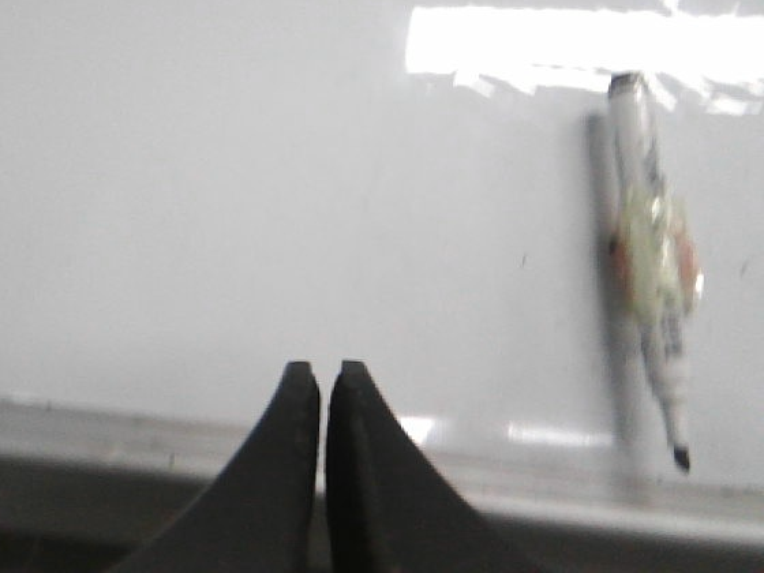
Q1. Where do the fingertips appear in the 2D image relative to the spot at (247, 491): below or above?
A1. Above

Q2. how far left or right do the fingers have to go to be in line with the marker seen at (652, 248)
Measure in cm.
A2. Right by 12.0cm

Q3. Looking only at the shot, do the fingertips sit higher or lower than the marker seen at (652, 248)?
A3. Lower

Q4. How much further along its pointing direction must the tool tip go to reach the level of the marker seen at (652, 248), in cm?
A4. 12.8cm

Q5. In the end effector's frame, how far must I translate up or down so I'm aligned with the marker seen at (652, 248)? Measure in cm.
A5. Down by 2.5cm

